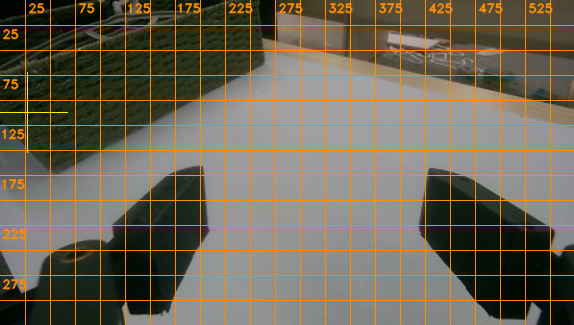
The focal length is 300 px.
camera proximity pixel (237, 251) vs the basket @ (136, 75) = pixel (237, 251)
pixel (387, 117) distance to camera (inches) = 16
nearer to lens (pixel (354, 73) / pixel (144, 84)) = pixel (144, 84)
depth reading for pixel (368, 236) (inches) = 10
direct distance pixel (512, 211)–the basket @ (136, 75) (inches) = 16
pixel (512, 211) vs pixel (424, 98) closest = pixel (512, 211)
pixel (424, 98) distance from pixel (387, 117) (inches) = 3
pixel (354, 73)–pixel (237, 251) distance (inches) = 15
